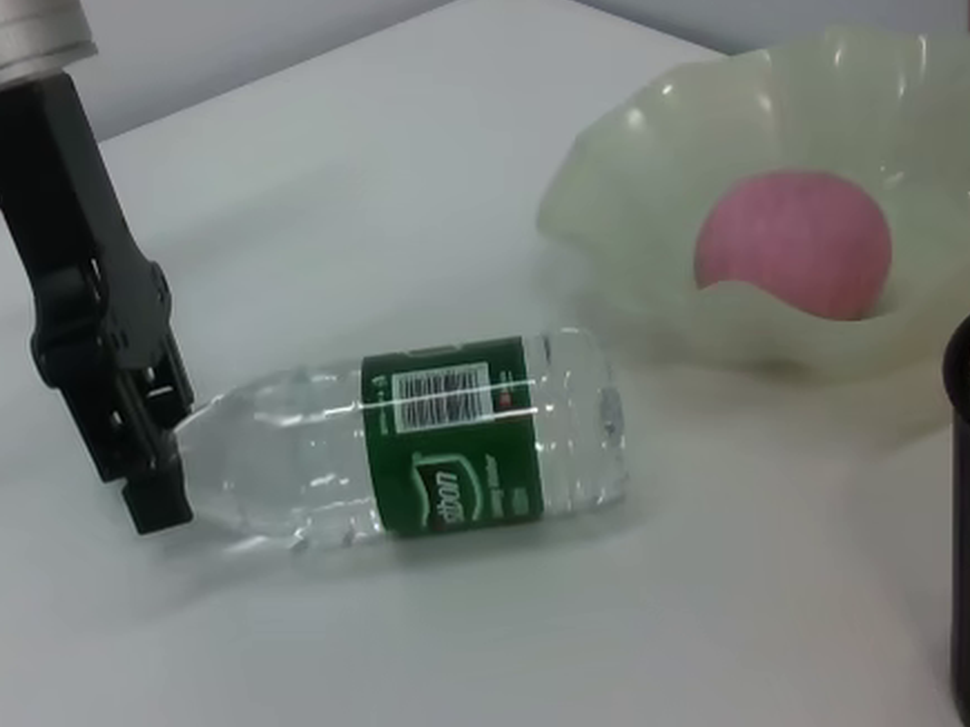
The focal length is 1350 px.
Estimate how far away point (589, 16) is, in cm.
83.2
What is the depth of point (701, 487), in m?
0.453
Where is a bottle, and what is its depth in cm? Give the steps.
Position in the image: (482, 433)
Opposite edges: (186, 475), (621, 415)
Size in the image = sqrt((621 - 186)^2 + (475 - 415)^2) = 439 px
Actual size: about 14.6 cm
Distance = focal length * actual size / size in the image = 1350 * 14.6 / 439 = 44.9 cm
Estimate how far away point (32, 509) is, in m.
0.539
